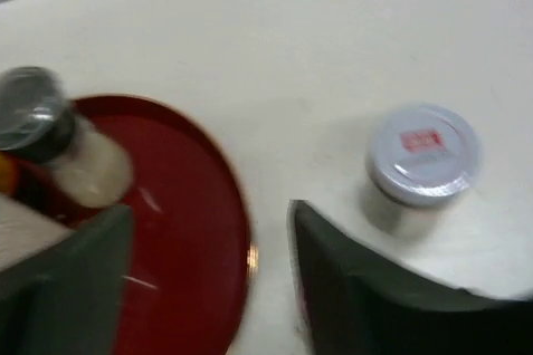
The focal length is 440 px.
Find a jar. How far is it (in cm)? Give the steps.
Pixel: (420, 152)
Edge pixels: (375, 132), (451, 200)
Span in the image = sqrt((451 - 375)^2 + (200 - 132)^2) = 102 px
Physical span: about 5.7 cm
Depth = focal length * physical span / span in the image = 440 * 5.7 / 102 = 24.6 cm
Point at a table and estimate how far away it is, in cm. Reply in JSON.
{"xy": [334, 19], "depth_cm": 42.9}
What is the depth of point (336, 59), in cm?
40.9
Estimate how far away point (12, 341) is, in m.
0.07
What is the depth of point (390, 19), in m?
0.42
